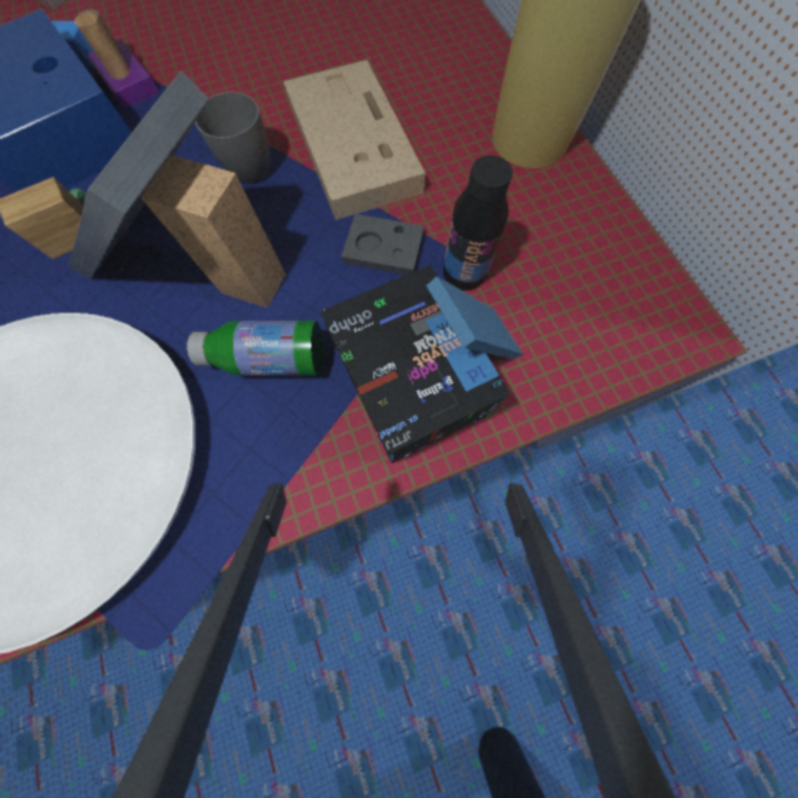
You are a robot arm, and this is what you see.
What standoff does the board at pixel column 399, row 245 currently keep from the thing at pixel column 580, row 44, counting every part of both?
14.2 cm
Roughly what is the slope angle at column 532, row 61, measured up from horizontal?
89 deg
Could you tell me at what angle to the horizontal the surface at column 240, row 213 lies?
90 deg
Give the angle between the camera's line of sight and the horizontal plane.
73 deg
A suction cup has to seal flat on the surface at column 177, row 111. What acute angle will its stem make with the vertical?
49 deg
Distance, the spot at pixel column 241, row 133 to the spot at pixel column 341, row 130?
10.9 cm
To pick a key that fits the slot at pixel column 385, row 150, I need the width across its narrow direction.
1.3 cm
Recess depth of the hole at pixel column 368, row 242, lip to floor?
0.7 cm
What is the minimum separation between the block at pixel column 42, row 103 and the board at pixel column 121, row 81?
0.9 cm
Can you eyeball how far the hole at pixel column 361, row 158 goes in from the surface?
0.9 cm
